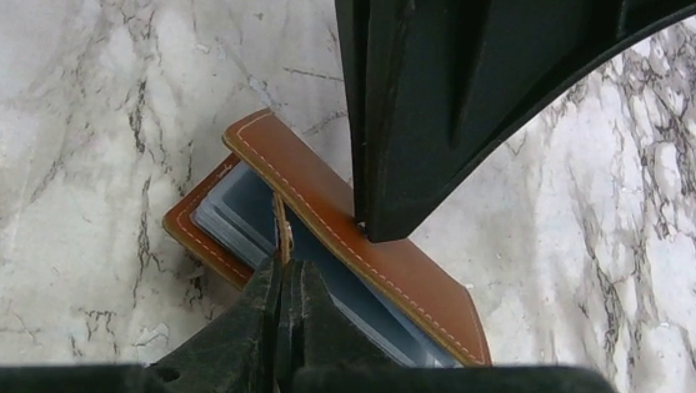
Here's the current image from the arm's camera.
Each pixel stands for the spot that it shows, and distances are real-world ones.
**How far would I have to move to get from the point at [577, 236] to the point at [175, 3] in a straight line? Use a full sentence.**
The distance from the point at [577, 236] to the point at [175, 3] is 22.4 centimetres.

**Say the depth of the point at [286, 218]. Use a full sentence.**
The point at [286, 218] appears at a camera distance of 16.3 centimetres.

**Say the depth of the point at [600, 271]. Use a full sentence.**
The point at [600, 271] is at a depth of 28.4 centimetres.

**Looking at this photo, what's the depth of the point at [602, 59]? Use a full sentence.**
From the viewpoint of this photo, the point at [602, 59] is 14.6 centimetres away.

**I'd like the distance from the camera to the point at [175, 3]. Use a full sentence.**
Seen from the camera, the point at [175, 3] lies at a depth of 22.5 centimetres.

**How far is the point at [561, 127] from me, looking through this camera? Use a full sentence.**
Along the camera's viewing axis, the point at [561, 127] is 30.5 centimetres out.

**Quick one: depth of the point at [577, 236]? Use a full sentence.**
Looking through the camera, the point at [577, 236] is about 28.4 centimetres away.

